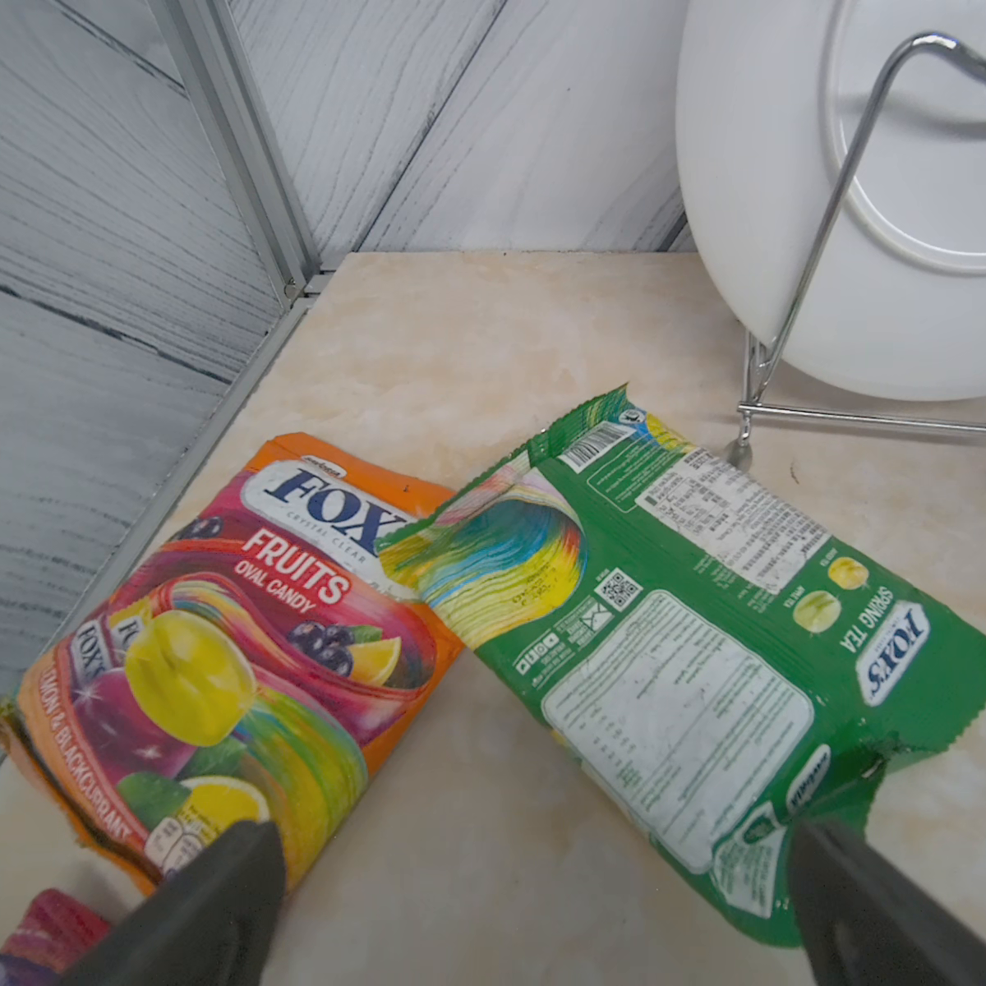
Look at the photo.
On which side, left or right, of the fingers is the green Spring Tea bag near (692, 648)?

Right.

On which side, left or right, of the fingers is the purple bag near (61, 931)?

Left.

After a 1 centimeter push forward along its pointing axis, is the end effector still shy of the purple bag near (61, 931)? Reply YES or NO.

YES.

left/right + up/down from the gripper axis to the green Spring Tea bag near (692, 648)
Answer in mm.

Right by 55 millimeters, then down by 24 millimeters.

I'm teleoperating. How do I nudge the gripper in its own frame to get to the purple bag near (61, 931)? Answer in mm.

Left by 125 millimeters, then down by 73 millimeters, then forward by 25 millimeters.

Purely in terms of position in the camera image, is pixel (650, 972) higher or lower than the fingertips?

Lower.

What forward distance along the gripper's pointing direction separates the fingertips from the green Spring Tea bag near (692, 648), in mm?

Approximately 77 millimeters.

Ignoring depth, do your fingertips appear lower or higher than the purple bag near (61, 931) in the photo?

Higher.

